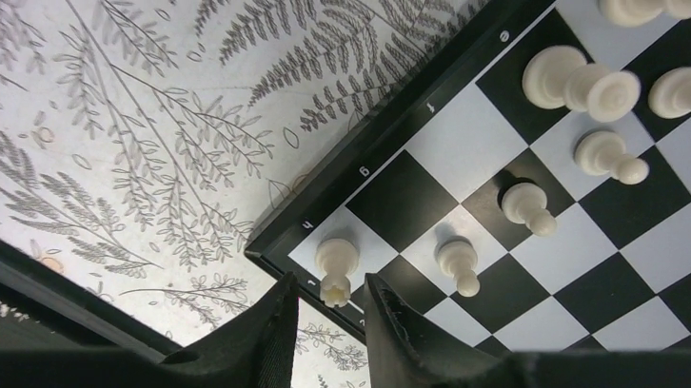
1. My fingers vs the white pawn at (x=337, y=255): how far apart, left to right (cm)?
0.2 cm right
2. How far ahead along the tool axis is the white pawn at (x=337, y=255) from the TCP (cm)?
~1.5 cm
